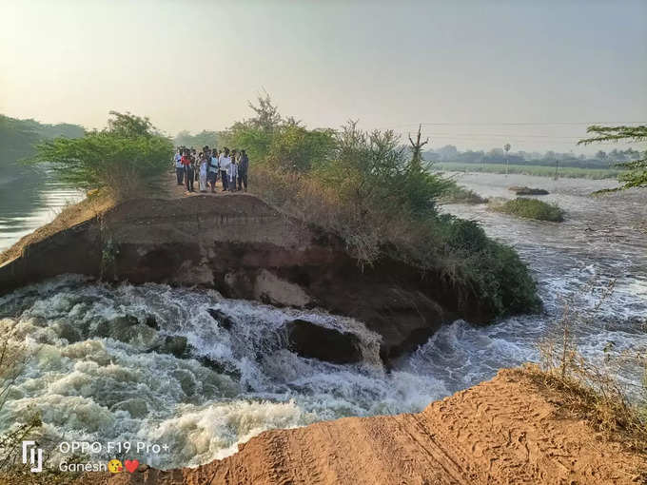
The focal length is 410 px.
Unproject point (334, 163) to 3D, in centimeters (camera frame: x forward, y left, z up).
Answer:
(1285, -34, 249)

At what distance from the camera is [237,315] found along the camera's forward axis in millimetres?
9688

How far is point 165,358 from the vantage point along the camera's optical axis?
798cm

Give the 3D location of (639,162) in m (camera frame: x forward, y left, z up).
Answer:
(4.85, -3.74, 0.95)

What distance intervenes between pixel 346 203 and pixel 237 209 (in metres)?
3.12

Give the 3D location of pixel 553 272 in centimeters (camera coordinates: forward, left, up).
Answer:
(1622, -910, -119)

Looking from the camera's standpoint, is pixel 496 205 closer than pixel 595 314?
No

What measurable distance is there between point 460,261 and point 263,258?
562cm

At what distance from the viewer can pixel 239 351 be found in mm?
8930

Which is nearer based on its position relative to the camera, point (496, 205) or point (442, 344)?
point (442, 344)

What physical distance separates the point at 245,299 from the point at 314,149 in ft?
24.1

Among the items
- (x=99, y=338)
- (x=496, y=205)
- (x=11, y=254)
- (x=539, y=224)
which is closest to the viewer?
(x=99, y=338)

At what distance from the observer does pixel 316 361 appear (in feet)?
30.8

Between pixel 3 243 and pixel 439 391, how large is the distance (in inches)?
658

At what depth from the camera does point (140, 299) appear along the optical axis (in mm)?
9680

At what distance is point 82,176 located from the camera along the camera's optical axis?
38.3 feet

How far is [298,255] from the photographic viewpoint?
11039 millimetres

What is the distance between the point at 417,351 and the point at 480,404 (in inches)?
200

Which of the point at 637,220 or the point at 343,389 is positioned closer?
the point at 343,389

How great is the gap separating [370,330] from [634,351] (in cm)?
648

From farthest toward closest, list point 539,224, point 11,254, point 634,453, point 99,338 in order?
point 539,224 → point 11,254 → point 99,338 → point 634,453

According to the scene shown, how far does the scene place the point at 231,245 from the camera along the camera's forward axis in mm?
11016

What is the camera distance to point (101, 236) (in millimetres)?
10422
